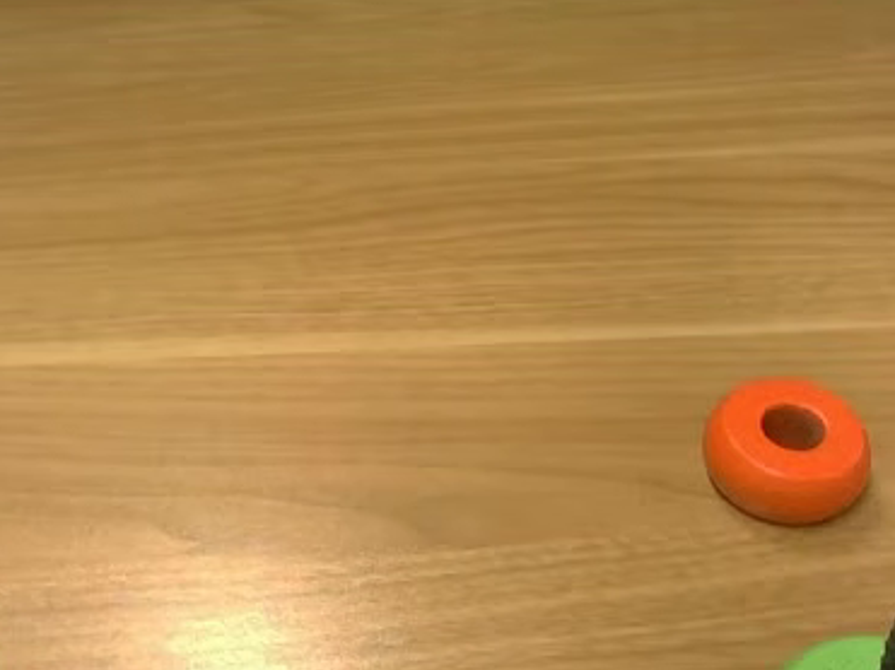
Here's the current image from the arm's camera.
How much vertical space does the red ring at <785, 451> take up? Around 2.0cm.
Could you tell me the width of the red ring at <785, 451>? Around 4.1cm.
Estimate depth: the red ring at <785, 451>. Around 24.6cm.
